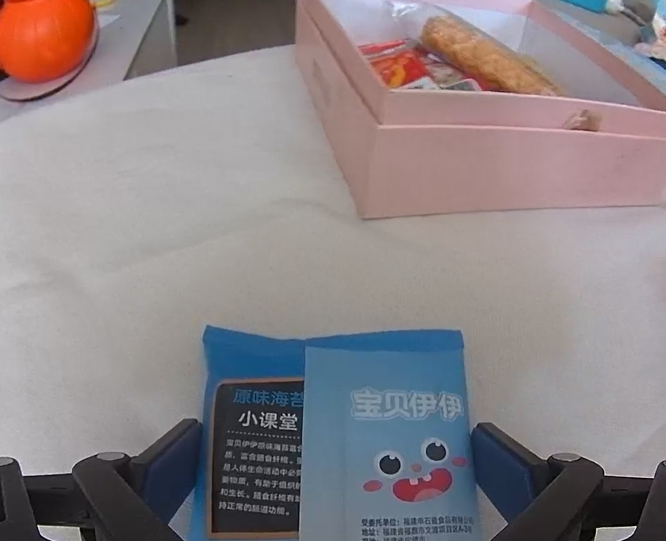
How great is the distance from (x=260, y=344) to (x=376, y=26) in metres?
0.28

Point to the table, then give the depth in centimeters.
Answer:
[95, 239], 21.8 centimeters

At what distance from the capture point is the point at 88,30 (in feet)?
1.90

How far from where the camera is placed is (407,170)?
22.2cm

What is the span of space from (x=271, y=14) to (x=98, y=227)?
6.810 feet

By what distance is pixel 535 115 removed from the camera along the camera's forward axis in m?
0.21

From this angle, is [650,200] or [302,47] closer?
[650,200]

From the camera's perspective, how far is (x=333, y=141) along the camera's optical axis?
27.3 centimetres

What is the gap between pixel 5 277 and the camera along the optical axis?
19.8cm

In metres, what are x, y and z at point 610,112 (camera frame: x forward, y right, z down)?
(0.222, 0.139, -0.082)

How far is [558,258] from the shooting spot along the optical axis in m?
0.23

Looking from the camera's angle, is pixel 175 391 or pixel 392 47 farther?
pixel 392 47

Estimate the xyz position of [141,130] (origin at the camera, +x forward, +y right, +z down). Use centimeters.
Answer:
(28.4, -11.5, -8.6)

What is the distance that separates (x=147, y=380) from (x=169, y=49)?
42.26 inches

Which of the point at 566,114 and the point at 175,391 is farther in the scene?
the point at 566,114

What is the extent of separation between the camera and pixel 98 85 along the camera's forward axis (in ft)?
1.92

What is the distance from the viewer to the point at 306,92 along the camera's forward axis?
0.33m

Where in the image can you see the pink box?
(509, 165)

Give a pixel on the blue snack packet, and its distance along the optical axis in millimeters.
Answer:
(333, 438), 137 millimeters
